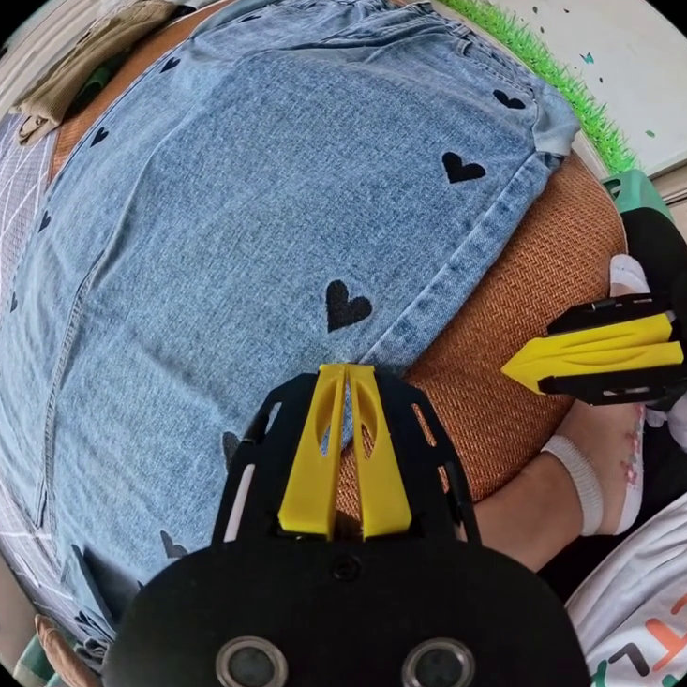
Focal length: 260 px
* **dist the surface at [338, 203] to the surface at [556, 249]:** 0.370 meters
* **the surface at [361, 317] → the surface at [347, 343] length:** 0.042 meters
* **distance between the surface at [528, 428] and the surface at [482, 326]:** 0.195 meters
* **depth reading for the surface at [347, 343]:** 0.375 meters
